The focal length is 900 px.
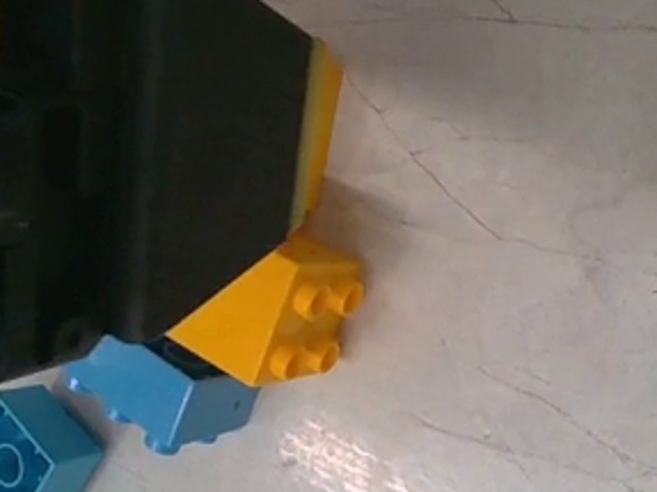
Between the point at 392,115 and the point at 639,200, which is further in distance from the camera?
the point at 392,115

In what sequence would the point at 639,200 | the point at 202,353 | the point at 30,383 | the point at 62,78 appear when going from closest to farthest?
the point at 62,78 < the point at 639,200 < the point at 202,353 < the point at 30,383

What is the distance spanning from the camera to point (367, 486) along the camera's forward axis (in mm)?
229

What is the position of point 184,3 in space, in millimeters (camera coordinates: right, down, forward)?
(-20, -34, 127)

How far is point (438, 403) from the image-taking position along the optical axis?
0.219 m

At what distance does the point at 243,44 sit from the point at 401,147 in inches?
3.61

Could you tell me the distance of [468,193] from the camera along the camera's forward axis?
21.6 cm

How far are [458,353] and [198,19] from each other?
0.116 metres

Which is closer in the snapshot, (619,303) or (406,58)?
(619,303)

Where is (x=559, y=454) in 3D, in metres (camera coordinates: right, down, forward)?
(0.053, 0.048, 0.204)

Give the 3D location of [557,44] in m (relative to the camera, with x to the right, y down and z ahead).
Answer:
(0.053, -0.046, 0.206)

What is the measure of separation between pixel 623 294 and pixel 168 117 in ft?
0.375

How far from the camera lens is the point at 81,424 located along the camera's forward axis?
277mm

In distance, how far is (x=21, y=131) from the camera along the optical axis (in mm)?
115

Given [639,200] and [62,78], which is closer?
[62,78]

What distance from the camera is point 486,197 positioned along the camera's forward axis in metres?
0.214

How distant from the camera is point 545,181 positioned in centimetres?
20.7

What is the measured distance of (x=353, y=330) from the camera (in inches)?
9.10

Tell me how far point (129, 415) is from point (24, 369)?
0.338ft

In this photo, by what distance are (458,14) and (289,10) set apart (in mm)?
49

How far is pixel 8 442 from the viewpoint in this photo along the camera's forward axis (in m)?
0.265

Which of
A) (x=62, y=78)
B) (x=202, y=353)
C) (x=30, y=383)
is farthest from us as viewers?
(x=30, y=383)

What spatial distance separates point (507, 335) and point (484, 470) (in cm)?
3.3
